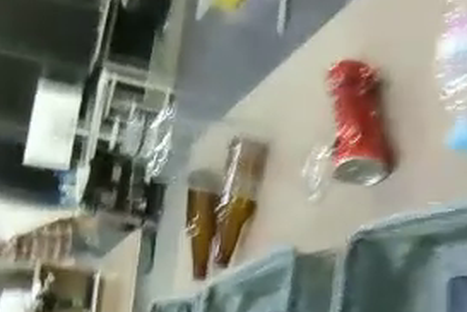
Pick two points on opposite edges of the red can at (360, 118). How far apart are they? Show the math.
True size ≈ 12.4 cm
Opposite edges: (358, 60), (363, 183)
Size in the image = √((363 − 358)² + (183 − 60)²) = 123 px
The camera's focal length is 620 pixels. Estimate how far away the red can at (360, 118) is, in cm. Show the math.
Depth = focal length × true size ÷ size in the image = 620 × 12.4 ÷ 123 = 62.5 cm
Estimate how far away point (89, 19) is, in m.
5.55
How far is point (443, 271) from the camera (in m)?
0.46
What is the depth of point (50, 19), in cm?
542.1
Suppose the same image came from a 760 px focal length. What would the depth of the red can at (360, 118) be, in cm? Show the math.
Depth = focal length × true size ÷ size in the image = 760 × 12.4 ÷ 123 = 76.6 cm
